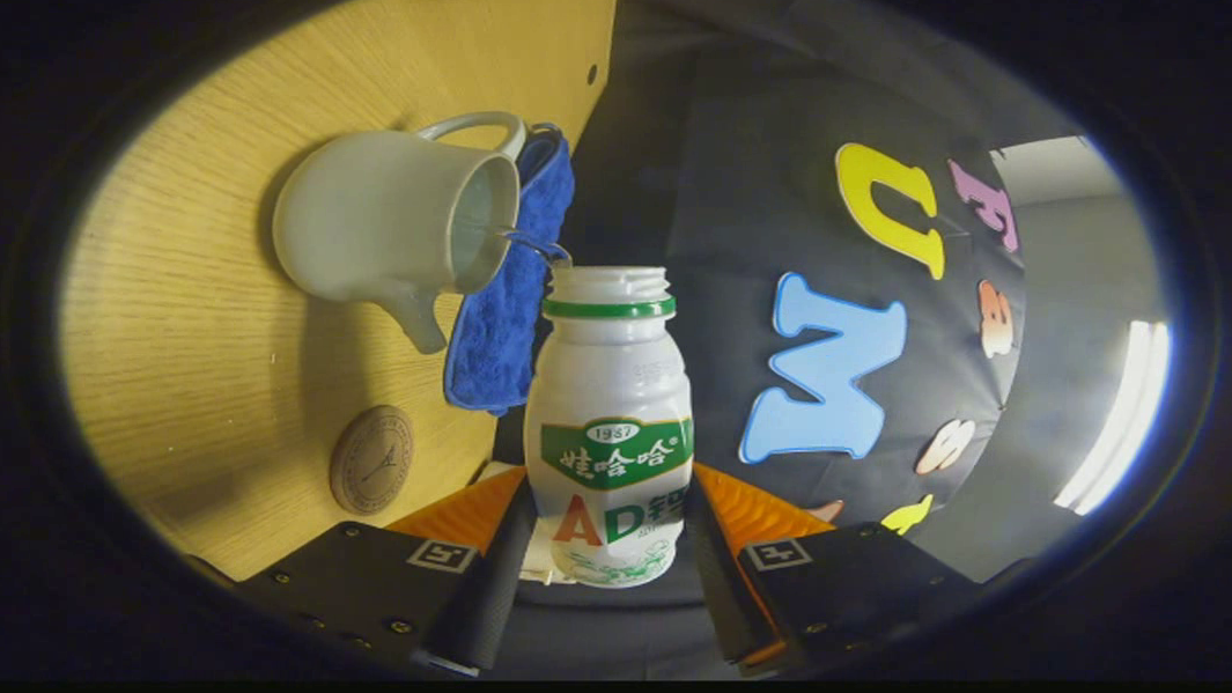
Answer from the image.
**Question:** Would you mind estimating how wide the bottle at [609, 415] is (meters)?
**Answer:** Looks like 0.053 meters.

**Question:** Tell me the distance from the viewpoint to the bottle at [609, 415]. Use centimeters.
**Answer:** It's roughly 9.7 centimeters from the lens.

